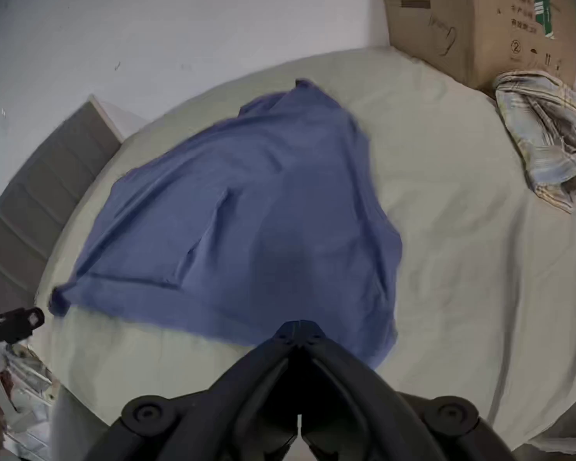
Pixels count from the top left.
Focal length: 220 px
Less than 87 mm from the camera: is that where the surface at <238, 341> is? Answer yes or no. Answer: no
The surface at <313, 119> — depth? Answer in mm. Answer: I'd say 343 mm.
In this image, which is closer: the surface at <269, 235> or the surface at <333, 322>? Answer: The surface at <333, 322>, I think.
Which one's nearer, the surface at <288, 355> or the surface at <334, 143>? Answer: The surface at <288, 355>.
